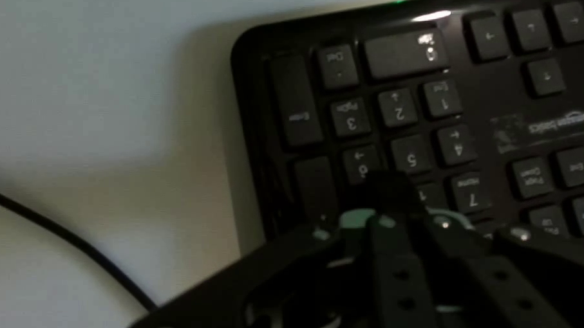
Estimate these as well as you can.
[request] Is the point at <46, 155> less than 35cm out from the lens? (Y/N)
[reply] Y.
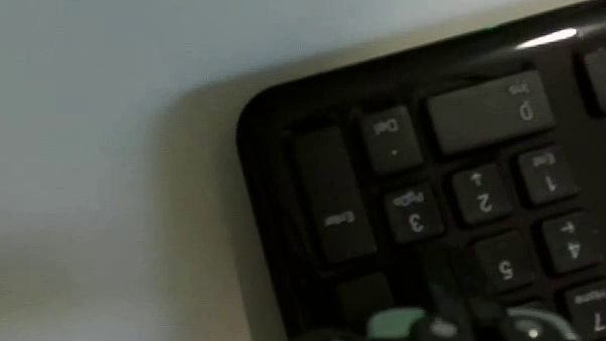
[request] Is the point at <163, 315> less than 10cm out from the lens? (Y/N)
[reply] N.
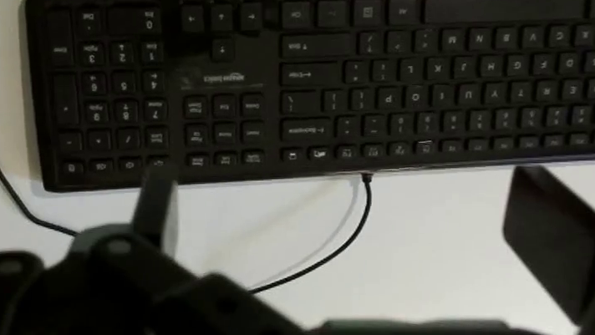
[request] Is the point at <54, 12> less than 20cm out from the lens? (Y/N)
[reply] N.
